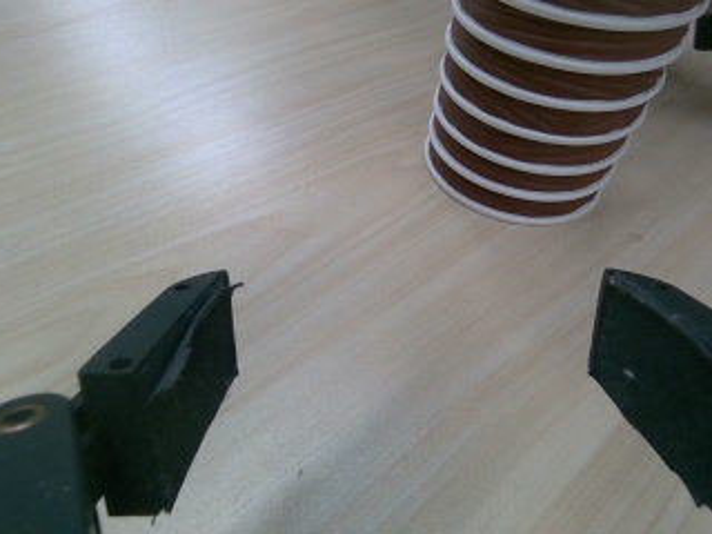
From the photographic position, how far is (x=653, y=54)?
160mm

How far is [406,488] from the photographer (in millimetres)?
143

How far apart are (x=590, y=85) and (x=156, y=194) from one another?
0.595 ft

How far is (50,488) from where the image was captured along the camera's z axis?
0.169ft

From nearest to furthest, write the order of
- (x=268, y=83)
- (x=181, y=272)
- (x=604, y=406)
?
(x=604, y=406) → (x=181, y=272) → (x=268, y=83)

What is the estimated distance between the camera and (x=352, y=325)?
17.8 cm

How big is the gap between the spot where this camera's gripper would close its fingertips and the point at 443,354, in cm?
6.6

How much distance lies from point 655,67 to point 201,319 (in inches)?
6.70

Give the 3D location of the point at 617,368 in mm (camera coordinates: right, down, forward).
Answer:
(49, 19, 90)

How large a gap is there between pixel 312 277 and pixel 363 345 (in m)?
0.04

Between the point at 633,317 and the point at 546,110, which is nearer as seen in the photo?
the point at 633,317

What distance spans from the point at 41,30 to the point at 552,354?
35.7 centimetres

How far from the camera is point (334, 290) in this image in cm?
18.8

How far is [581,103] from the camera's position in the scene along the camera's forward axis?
168 millimetres

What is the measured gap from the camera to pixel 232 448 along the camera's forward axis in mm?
148

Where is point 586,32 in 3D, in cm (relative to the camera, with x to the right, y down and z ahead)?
(7.3, -7.4, 15.1)

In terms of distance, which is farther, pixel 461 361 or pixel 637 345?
pixel 461 361

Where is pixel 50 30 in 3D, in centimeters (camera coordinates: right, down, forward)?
(-19.7, -15.3, 31.2)

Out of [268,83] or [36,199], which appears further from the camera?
[268,83]

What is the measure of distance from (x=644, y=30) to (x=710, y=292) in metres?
0.11

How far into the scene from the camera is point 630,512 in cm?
14.0

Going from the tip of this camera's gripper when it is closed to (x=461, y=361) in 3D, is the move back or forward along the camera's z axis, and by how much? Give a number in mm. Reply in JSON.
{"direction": "forward", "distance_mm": 57}

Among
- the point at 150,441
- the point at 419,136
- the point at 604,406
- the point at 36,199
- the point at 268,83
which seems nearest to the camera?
the point at 150,441

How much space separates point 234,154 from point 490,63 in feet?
0.42

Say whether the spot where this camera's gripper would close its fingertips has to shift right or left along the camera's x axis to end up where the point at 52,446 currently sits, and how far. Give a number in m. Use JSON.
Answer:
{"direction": "left", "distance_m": 0.048}

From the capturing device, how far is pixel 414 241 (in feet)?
0.68

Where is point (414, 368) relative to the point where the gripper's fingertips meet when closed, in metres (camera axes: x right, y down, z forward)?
(0.009, 0.028, 0.055)
